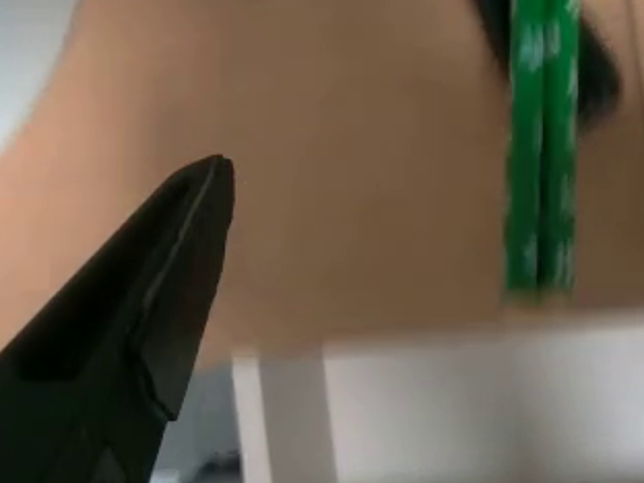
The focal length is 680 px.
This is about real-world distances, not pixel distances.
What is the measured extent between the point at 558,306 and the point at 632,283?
0.016m

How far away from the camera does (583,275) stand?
0.131 metres

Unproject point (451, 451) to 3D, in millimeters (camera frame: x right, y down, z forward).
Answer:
(109, 175, 558)

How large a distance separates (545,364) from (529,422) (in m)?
0.049

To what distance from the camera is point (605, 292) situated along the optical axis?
0.130 metres

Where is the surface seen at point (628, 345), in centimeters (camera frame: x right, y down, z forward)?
(24.7, 8.6, 51.3)

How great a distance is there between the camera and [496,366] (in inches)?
21.51

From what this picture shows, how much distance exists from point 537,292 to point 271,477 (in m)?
0.361

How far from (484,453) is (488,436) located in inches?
0.54

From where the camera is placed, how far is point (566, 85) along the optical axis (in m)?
0.130

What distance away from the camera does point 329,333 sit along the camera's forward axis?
0.151 metres

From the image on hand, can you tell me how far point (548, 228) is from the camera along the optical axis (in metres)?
0.128

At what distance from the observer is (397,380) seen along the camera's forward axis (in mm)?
569

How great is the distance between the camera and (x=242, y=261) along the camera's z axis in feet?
0.523

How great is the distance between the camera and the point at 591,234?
0.432ft

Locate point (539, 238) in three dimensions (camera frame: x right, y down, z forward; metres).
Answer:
(0.043, 0.000, 0.129)
